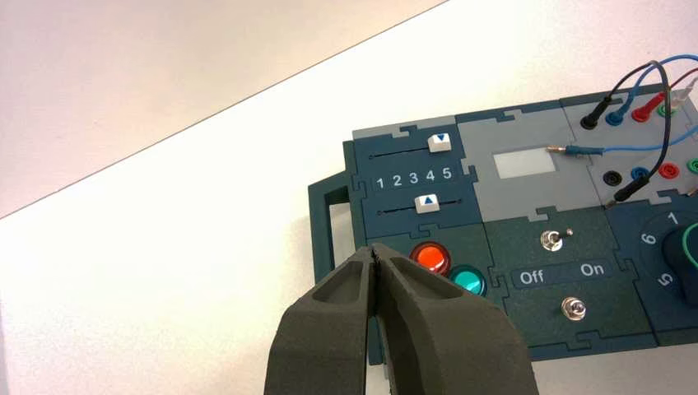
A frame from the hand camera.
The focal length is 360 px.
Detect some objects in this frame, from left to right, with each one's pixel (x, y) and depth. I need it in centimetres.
blue cable: [615, 118]; 31.1 cm
black cable: [623, 194]; 27.3 cm
red cable: [641, 114]; 31.2 cm

